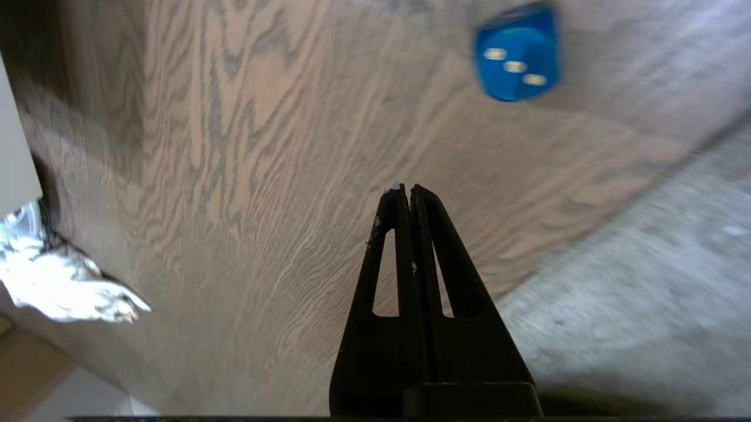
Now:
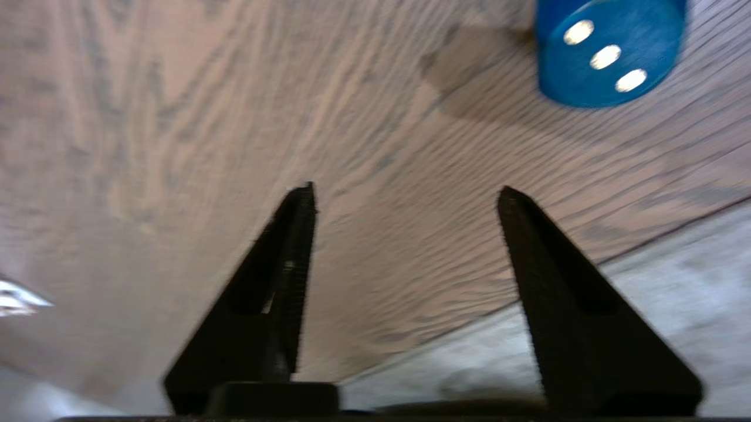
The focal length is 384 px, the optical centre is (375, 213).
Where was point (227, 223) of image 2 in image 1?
[292, 220]
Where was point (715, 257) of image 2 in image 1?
[671, 222]
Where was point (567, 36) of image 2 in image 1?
[487, 56]
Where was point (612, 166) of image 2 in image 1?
[567, 150]
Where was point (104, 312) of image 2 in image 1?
[191, 314]
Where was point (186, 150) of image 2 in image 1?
[266, 162]
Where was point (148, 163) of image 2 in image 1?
[239, 174]
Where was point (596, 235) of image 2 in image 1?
[572, 209]
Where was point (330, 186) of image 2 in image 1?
[367, 183]
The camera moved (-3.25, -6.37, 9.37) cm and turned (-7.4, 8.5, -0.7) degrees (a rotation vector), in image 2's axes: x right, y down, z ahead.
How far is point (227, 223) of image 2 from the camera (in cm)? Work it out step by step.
Same point in image 1: (292, 220)
Lens distortion: small
Corrected for the turn = (292, 220) rotated by (7.4, -8.5, 0.7) degrees = (229, 168)
Disparity in y = 168 − 223 = -55 px
Pixels from centre = 168 − 213 = -45 px
Depth = (focal length × move down − pixels from centre × move ahead) ÷ disparity = (384 × (-6.37) − (-45) × 9.37) ÷ (-55) = (-2446.08 − (-421.65)) ÷ (-55) = -2024.43 ÷ (-55) = 36.8 cm
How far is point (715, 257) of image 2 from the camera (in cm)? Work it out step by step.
Same point in image 1: (671, 222)
Lens distortion: small
Corrected for the turn = (671, 222) rotated by (7.4, -8.5, 0.7) degrees = (590, 177)
Disparity in x = 590 − 715 = -125 px
Pixels from centre = 590 − 375 = 215 px
Depth = (focal length × move right − pixels from centre × move ahead) ÷ disparity = (384 × (-3.25) − 215 × 9.37) ÷ (-125) = (-1248 − 2014.55) ÷ (-125) = -3262.55 ÷ (-125) = 26.1 cm
